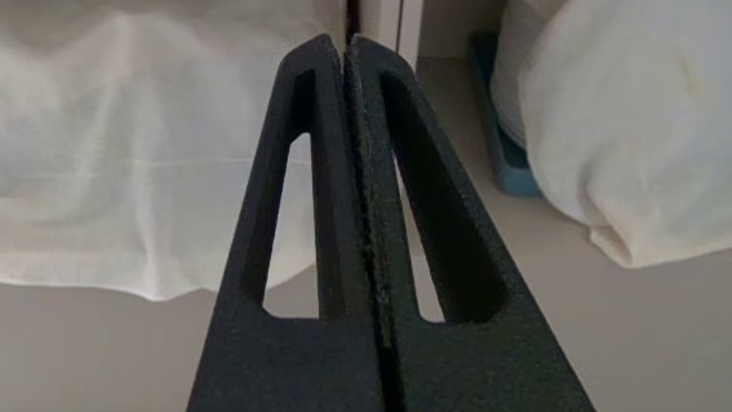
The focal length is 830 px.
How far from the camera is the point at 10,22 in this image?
78.7 cm

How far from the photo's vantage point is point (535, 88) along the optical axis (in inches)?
33.38

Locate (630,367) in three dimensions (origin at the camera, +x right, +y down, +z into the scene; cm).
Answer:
(30.6, 18.5, 105.2)

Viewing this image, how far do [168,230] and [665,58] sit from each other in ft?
1.692

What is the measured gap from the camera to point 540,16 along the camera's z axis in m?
0.855

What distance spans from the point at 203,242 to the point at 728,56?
0.544 metres

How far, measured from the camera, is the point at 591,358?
103.0 centimetres

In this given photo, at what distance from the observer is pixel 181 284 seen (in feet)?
2.841

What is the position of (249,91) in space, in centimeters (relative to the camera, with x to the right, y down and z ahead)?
(-11.7, -11.6, 82.8)

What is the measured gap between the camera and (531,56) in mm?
840

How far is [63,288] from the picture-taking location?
0.892 metres

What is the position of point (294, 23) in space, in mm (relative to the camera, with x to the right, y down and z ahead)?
(-73, -185, 834)

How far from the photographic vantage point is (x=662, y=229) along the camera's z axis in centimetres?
89.8

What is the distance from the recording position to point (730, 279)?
3.082 ft
